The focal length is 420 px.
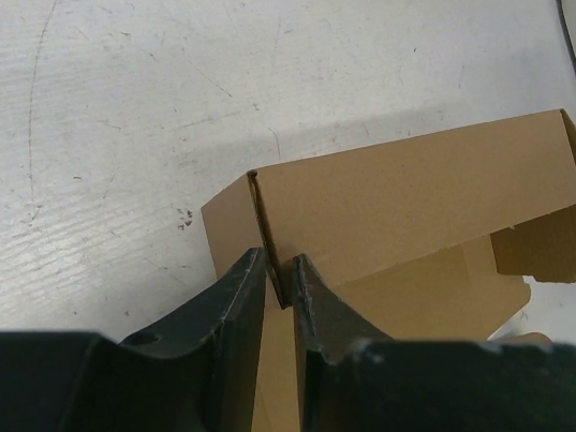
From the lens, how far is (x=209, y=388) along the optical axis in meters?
0.062

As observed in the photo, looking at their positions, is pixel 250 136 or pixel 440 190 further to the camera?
pixel 250 136

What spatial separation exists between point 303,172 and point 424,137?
61 millimetres

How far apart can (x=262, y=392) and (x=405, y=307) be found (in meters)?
0.107

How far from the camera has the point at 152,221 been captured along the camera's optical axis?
22.3cm

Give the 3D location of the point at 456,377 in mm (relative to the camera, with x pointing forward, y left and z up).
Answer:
(32, -13, -12)

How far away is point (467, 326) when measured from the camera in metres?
0.289

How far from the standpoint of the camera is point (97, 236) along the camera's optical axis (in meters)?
0.211

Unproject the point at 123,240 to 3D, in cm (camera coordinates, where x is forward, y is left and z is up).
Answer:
(21.6, 8.4, -1.3)

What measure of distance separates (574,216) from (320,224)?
0.176m

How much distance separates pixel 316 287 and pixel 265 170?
0.057 m

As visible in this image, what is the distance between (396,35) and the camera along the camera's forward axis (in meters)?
0.310

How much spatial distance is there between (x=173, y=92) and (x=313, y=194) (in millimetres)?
126

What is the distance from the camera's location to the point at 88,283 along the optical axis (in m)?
0.206

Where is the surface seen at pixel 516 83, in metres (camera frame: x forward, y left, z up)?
(0.357, -0.197, 0.114)

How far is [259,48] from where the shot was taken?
26.2 centimetres

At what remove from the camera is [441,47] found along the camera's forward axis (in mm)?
327

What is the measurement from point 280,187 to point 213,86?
0.124 metres

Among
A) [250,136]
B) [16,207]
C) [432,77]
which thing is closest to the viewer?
[16,207]

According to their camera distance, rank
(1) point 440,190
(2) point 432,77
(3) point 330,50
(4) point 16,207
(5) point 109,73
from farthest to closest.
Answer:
(2) point 432,77 > (3) point 330,50 > (5) point 109,73 > (4) point 16,207 > (1) point 440,190

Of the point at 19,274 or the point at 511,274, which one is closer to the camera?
the point at 19,274

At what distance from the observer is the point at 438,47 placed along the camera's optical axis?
326 mm

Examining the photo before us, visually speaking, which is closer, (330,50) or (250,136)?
(250,136)
